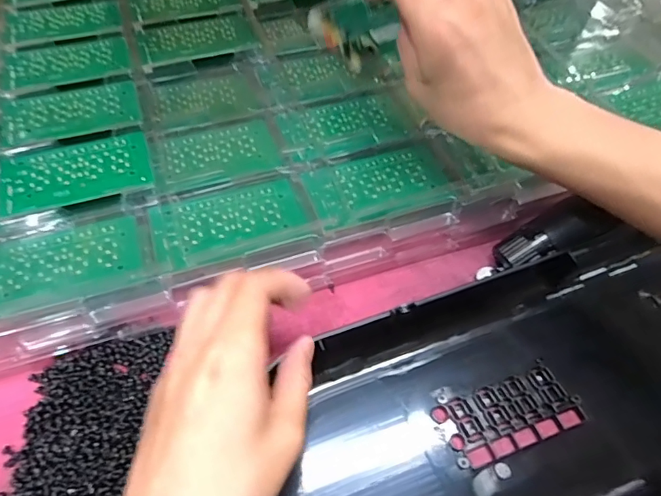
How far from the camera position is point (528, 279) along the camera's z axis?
1.140 ft

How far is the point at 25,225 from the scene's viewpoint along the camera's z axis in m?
0.314

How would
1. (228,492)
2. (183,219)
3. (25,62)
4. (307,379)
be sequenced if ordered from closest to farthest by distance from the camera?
1. (228,492)
2. (307,379)
3. (183,219)
4. (25,62)

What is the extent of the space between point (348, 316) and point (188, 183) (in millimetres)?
155

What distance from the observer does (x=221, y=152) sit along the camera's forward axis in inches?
14.72

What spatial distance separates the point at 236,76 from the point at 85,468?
33.1 cm

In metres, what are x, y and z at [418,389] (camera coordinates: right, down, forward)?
(0.054, 0.088, 0.304)

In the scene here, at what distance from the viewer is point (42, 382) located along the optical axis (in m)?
0.290

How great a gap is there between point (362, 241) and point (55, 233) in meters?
0.216

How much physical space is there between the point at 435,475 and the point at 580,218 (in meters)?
0.192

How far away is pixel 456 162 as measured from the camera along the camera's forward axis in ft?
1.235

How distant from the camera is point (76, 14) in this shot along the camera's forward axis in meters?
0.446

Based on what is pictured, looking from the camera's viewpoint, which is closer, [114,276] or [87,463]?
[87,463]

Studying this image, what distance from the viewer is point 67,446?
25.9 cm

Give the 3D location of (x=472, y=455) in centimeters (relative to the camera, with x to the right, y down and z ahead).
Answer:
(8.1, 12.1, 28.6)

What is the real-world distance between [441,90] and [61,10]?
15.40 inches

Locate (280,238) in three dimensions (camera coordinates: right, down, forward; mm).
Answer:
(-36, -6, 331)

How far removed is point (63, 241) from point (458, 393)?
11.12 inches

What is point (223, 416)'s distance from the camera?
19.5 centimetres

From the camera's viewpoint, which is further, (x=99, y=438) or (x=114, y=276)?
(x=114, y=276)

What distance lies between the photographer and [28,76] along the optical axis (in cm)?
39.1

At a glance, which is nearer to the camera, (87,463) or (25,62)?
(87,463)

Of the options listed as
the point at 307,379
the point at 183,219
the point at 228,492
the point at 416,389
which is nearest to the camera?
the point at 228,492
